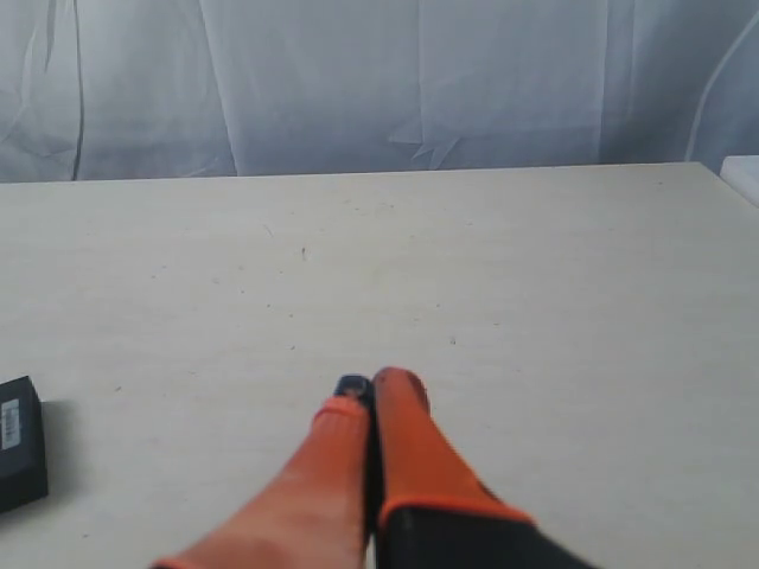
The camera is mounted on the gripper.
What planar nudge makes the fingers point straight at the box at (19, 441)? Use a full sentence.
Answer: In the plane perpendicular to the gripper's axis, the tool must move to align with the box at (19, 441) by 19.1 cm left and 13.1 cm down.
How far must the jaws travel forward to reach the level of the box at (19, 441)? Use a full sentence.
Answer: Moving straight along its axis, the tool tip reaches the level of the box at (19, 441) after 16.5 cm.
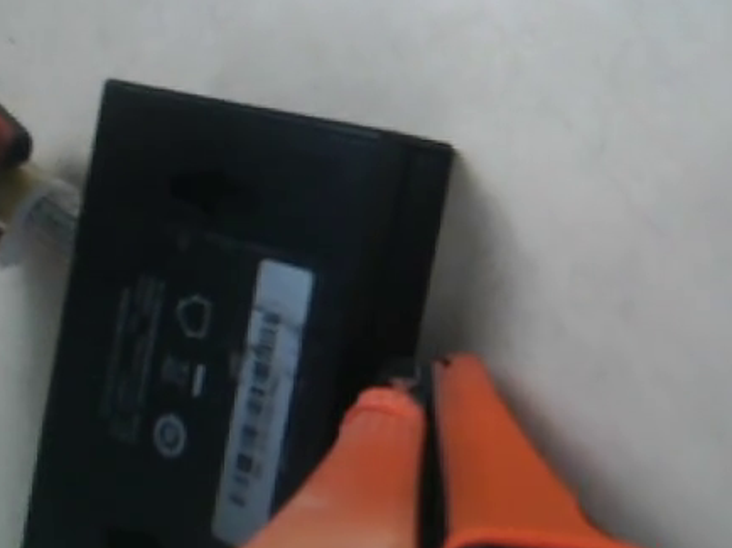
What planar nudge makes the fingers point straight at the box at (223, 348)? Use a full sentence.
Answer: In the plane perpendicular to the gripper's axis, the tool must move to align with the box at (223, 348) by 2.9 cm left and 1.2 cm up.
